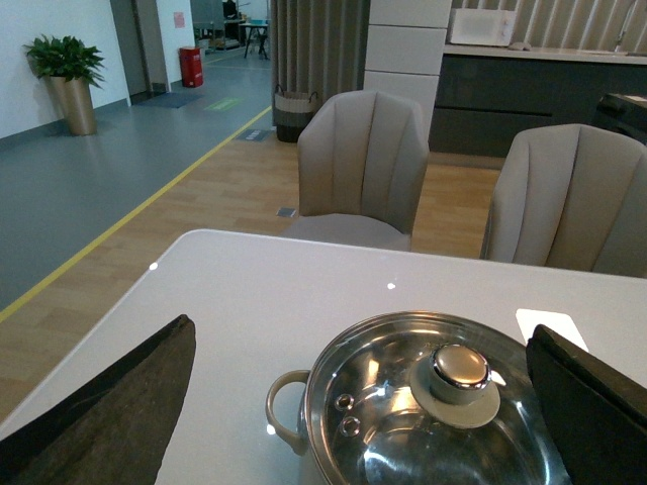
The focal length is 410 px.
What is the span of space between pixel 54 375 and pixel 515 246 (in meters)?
1.120

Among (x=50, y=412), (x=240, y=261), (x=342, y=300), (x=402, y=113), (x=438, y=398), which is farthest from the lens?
(x=402, y=113)

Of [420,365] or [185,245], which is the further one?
[185,245]

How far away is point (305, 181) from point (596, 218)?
0.954 m

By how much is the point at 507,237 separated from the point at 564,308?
0.483 m

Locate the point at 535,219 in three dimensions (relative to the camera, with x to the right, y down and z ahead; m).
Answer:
(0.608, -0.082, 1.148)

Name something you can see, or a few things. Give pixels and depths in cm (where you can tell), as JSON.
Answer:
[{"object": "pot", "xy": [344, 445]}, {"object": "lid knob", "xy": [461, 368], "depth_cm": 30.1}]

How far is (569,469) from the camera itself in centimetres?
8.5

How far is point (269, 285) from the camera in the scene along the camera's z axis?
0.720 meters

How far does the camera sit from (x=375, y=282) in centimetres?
73.3

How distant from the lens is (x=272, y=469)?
1.407 feet

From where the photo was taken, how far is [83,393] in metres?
0.071

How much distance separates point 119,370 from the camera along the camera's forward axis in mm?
77

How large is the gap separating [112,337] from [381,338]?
0.414 meters

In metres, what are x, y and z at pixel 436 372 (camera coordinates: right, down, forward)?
(0.085, 0.093, 0.301)

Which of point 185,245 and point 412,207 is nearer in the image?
point 185,245

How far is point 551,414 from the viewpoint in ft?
0.296

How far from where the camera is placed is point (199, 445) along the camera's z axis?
450 millimetres
